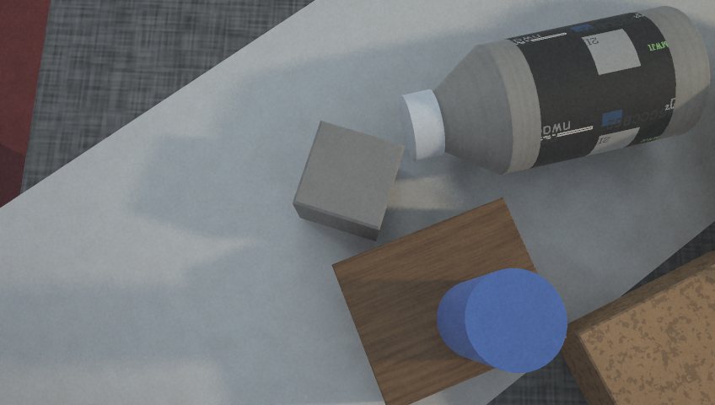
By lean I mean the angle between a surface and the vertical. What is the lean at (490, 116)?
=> 50 deg
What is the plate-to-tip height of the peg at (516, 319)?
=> 6.0 cm
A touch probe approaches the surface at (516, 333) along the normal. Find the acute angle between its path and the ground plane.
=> 90 deg
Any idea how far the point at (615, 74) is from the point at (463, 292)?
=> 11.4 cm
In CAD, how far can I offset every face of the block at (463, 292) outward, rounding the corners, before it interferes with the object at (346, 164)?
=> 0.6 cm
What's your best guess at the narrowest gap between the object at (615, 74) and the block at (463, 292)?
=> 1.2 cm
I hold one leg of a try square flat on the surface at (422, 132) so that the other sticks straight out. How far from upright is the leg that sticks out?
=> 28 deg
